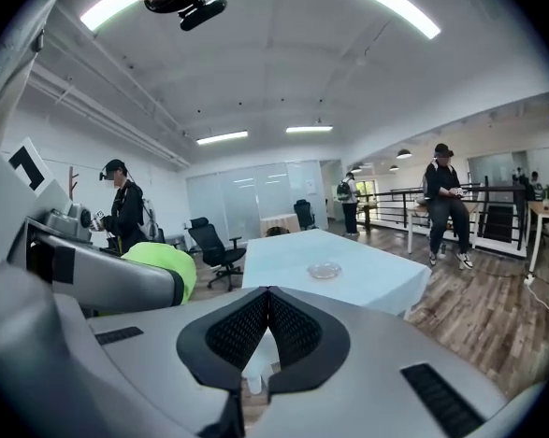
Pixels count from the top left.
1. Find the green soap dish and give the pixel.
There isn't a green soap dish in this view.
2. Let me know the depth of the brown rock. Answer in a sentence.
I don't see the brown rock anywhere in the frame.
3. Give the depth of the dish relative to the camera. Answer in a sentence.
The dish sits about 2.0 feet away.
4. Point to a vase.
The camera can't see the vase from here.
